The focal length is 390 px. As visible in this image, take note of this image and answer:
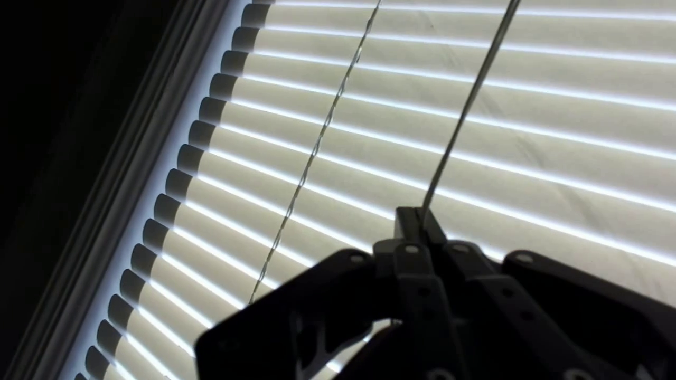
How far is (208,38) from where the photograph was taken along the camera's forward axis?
0.325 m

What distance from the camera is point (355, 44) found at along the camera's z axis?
26.5cm

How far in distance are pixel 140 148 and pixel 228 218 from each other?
0.105 m

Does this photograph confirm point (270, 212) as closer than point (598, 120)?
No

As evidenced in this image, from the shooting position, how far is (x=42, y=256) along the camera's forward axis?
33.5 centimetres

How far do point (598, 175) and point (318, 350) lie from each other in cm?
15.7

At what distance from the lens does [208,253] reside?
29.0 centimetres

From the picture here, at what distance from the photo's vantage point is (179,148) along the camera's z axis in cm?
32.3

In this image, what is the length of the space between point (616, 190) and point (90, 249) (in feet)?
1.223

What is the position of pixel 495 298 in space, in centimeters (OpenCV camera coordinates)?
(3.8, 2.6, 9.4)

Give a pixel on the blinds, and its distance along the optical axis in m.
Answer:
[528, 150], 0.199 m

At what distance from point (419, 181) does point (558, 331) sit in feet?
0.476

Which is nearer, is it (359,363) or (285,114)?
(359,363)

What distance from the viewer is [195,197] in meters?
0.307

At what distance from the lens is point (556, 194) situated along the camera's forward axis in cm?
18.8

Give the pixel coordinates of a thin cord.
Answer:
(471, 100)

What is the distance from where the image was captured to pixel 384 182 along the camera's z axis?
23.3 centimetres

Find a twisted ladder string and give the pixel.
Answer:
(315, 152)

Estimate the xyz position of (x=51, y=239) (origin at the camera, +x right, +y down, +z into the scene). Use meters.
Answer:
(-0.250, 0.041, 0.335)

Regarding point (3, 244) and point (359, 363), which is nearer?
point (359, 363)
